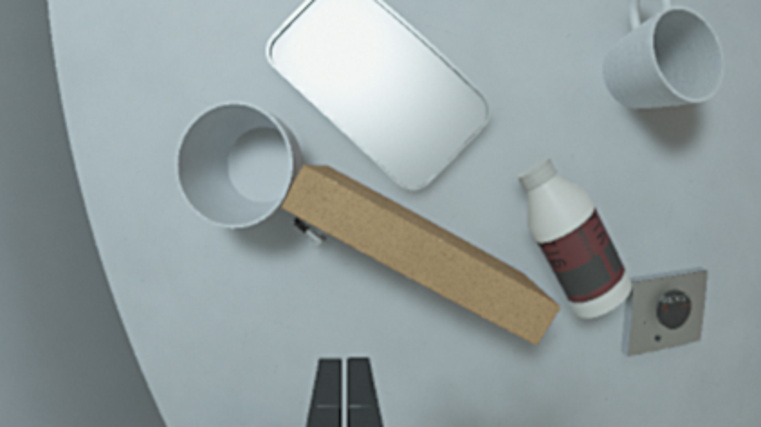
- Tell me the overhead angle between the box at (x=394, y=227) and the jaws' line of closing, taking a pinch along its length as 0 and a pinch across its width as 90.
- approximately 28°
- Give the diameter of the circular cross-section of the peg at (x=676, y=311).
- approximately 37 mm
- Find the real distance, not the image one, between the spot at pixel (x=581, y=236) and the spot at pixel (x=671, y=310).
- approximately 142 mm
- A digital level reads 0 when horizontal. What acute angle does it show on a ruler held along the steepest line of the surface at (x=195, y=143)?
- approximately 87°
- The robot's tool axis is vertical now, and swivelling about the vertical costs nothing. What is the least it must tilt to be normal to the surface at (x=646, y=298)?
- approximately 0°
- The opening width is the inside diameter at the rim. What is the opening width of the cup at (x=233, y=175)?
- approximately 86 mm
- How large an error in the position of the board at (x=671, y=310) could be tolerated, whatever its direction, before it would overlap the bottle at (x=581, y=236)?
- approximately 17 mm
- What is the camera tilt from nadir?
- approximately 7°
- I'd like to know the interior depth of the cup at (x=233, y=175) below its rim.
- approximately 75 mm
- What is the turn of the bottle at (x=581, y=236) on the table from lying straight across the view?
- approximately 57°
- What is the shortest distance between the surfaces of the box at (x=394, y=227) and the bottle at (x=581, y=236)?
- approximately 18 mm
